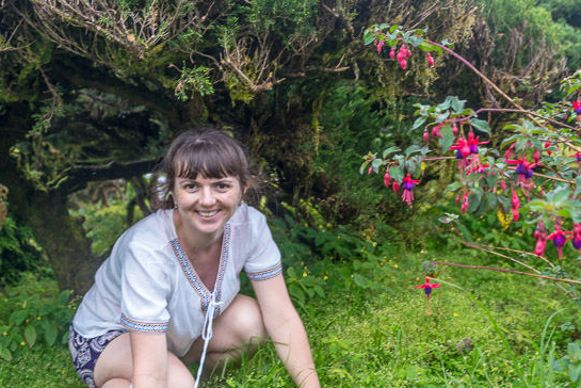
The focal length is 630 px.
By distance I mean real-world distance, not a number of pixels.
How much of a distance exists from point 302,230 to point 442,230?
102 cm

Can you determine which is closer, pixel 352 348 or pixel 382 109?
pixel 352 348

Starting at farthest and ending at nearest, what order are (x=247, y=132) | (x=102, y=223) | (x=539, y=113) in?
(x=102, y=223) → (x=247, y=132) → (x=539, y=113)

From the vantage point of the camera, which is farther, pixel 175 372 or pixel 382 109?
pixel 382 109

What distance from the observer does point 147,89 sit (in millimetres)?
3510

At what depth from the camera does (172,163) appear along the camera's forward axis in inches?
102

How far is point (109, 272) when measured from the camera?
2.82 metres

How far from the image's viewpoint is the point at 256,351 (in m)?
2.93

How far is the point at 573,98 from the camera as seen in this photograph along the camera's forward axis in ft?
13.2

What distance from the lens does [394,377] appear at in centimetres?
268

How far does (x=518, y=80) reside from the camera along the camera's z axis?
393 centimetres

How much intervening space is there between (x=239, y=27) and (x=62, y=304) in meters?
1.92

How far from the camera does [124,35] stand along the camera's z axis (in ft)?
8.41

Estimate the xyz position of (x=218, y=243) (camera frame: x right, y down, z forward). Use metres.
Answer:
(-0.32, 0.22, 2.81)

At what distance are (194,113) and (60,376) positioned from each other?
1.49 metres

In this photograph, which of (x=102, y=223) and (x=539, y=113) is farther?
(x=102, y=223)

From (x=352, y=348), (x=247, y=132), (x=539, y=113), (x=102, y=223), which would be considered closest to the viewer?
(x=539, y=113)

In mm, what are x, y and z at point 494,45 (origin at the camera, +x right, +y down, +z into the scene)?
(1259, -919, 3835)

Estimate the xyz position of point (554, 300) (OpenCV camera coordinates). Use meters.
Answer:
(1.52, 0.61, 3.51)

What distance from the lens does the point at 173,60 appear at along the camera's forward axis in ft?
9.41

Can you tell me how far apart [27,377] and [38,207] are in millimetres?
1376

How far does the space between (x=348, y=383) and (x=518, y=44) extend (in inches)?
95.5

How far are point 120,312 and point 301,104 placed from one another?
1.60 meters
